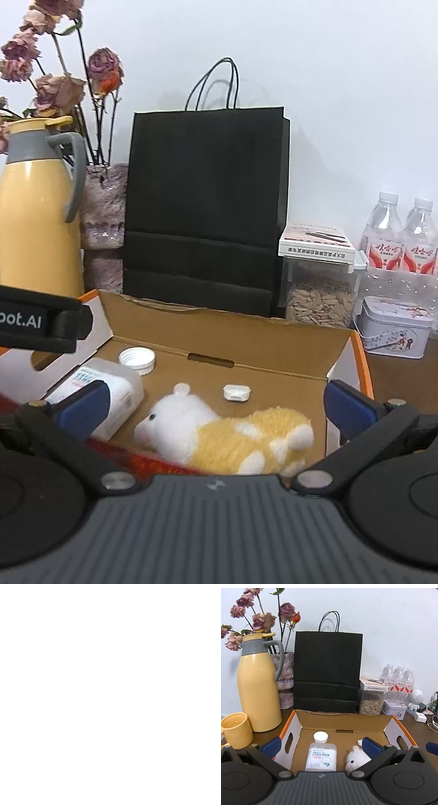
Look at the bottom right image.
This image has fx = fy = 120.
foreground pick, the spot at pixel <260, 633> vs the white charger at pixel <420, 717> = The spot at pixel <260, 633>.
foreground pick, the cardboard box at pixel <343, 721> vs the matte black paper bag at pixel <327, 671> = The cardboard box.
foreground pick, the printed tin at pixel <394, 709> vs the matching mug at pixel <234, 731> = The matching mug.
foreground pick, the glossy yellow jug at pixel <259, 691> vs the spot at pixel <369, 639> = The glossy yellow jug at pixel <259, 691>.
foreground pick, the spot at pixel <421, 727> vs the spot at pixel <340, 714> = The spot at pixel <340, 714>.
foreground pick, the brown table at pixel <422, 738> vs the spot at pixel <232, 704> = The brown table at pixel <422, 738>.
